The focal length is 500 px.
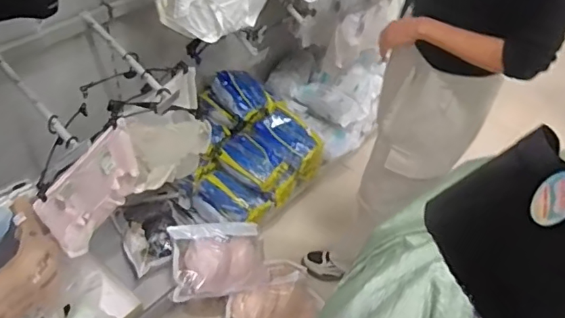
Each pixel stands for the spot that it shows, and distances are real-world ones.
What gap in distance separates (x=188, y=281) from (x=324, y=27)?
1.169 m

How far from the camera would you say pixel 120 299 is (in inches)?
59.24

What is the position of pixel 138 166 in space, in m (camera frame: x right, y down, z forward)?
(-0.423, 0.022, 1.463)

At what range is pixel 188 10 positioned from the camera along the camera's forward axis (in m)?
1.267

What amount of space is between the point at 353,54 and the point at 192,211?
91.4 cm

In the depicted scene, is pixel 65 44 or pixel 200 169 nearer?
pixel 65 44

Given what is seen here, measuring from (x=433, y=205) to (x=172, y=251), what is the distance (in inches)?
49.03

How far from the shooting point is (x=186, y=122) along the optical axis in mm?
1455

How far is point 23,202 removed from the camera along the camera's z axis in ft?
3.743

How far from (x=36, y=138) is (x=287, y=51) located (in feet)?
3.766

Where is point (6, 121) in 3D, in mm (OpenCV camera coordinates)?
(-761, -102, 1362)

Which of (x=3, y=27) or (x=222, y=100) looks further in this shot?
(x=222, y=100)

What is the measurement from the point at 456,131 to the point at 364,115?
913mm

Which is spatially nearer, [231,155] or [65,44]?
[65,44]

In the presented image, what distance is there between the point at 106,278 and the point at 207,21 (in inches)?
33.12

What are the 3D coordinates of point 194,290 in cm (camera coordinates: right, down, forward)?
(-28.0, 41.9, 159.7)

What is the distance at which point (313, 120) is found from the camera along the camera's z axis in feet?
6.916

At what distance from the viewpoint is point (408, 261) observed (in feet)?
2.876

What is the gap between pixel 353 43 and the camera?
2.054 metres

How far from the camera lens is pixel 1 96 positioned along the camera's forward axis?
4.258 feet

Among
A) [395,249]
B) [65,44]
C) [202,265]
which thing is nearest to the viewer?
[395,249]

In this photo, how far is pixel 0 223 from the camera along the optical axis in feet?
3.618

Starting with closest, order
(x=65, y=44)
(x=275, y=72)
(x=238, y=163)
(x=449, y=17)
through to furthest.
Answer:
1. (x=449, y=17)
2. (x=65, y=44)
3. (x=238, y=163)
4. (x=275, y=72)
